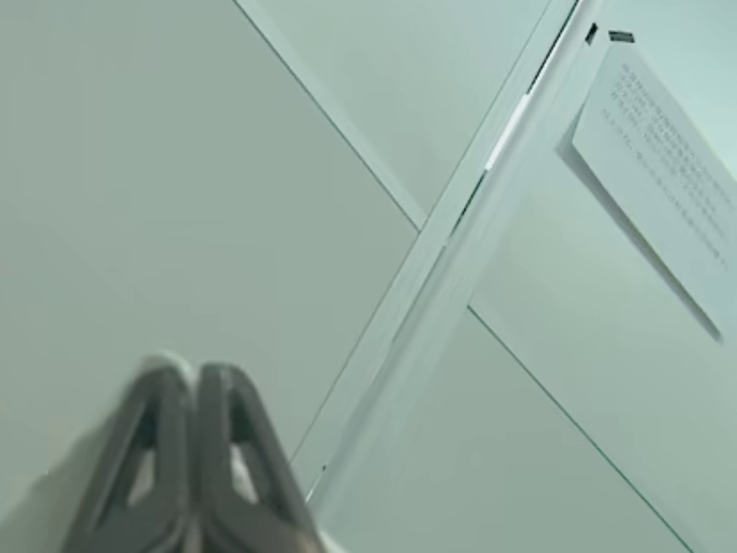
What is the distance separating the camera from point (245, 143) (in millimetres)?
641

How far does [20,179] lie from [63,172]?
0.031m

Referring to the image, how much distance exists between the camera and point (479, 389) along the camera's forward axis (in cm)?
76.4

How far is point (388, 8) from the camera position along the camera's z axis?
2.541ft

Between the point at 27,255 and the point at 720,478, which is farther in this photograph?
the point at 720,478

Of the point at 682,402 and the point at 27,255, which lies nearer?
the point at 27,255

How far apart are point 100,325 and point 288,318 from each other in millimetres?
154

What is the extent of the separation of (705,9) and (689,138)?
172mm

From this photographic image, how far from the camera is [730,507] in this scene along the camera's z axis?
3.181 feet

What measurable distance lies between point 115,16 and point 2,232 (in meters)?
0.181

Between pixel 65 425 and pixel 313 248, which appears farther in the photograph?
pixel 313 248

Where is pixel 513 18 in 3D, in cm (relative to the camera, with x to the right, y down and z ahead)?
(12.9, -24.0, 88.7)

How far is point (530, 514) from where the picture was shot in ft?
2.543

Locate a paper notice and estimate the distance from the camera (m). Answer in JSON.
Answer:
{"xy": [661, 188], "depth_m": 1.000}

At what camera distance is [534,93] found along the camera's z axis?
885 millimetres

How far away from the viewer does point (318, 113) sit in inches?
27.36

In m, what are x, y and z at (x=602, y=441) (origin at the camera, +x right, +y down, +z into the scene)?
(0.209, 0.153, 0.855)

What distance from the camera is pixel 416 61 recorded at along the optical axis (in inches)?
30.91
